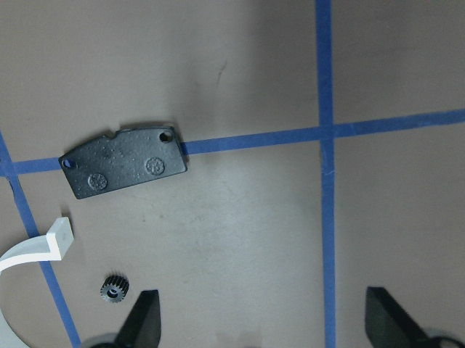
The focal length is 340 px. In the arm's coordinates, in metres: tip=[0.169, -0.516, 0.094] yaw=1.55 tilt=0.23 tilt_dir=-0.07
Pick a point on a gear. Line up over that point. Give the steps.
Gear: pixel (113, 290)
Where the gripper would land: (252, 201)
Error right in the picture ≈ -0.120 m
Error up in the picture ≈ -0.082 m
Picture right, in the arm's axes = (cos(yaw), sin(yaw)) = (cos(1.55), sin(1.55)) = (0.021, 1.000)
Picture up, in the arm's axes = (-sin(yaw), cos(yaw)) = (-1.000, 0.021)
Move = error right × picture right + error up × picture up = -0.120 × (0.021, 1.000) + (-0.082) × (-1.000, 0.021) = (0.079, -0.122) m
New position = tip + move = (0.169, -0.516) + (0.079, -0.122) = (0.248, -0.638) m
Length of the move = √(0.079² + (-0.122)²) = 0.145 m
Lined up before moving (within 0.02 m)? 0.145 ≥ 0.02, so no
